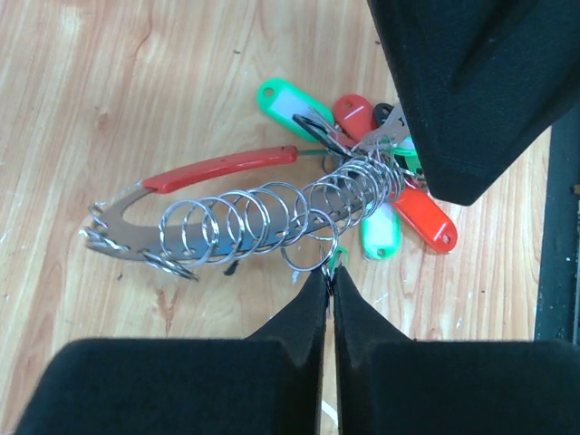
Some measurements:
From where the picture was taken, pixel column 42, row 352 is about 21.8 centimeters away.
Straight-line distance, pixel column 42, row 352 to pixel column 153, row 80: 16.0 centimeters.
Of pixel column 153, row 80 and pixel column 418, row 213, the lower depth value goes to pixel column 418, row 213.
